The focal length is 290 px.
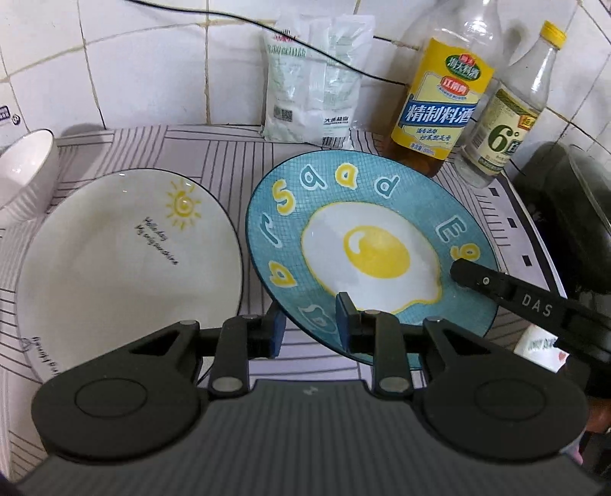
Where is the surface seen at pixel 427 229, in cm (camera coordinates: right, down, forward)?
(10.5, -0.8, 23.8)

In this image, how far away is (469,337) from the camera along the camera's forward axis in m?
0.078

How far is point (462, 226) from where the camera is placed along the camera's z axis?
22.5 cm

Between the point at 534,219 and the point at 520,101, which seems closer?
the point at 520,101

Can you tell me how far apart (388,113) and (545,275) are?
29.8 cm

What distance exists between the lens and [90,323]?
0.506 feet

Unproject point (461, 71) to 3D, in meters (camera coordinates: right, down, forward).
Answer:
(0.142, -0.154, 0.205)

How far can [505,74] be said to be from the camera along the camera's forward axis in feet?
0.763

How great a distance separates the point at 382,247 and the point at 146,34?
321 mm

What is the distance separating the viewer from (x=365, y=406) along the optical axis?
53 mm

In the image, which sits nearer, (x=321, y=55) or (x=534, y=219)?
(x=321, y=55)

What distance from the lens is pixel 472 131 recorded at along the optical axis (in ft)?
1.005

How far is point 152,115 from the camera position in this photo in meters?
0.297

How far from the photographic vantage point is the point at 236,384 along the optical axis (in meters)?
0.061

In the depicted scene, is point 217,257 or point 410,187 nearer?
point 217,257

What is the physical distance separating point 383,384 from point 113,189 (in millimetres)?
251

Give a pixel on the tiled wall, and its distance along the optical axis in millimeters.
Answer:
(145, 72), 246 millimeters
